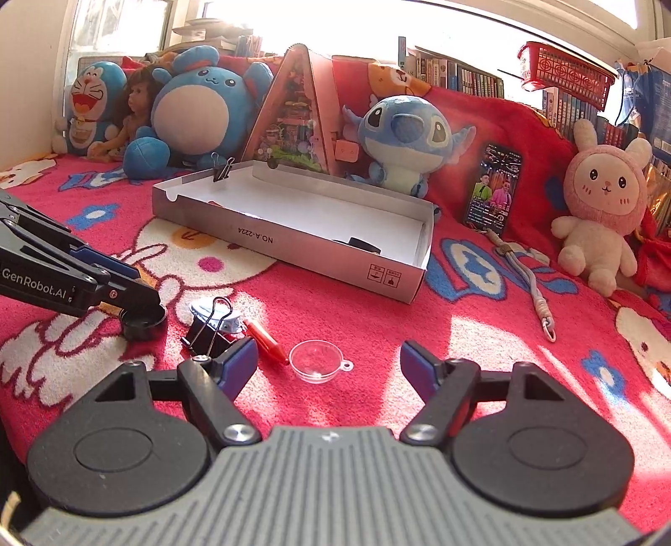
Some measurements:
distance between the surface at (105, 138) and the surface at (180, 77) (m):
0.270
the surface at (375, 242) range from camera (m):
0.347
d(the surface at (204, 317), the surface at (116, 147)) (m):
0.598
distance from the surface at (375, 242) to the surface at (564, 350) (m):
0.233
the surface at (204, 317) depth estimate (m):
0.183
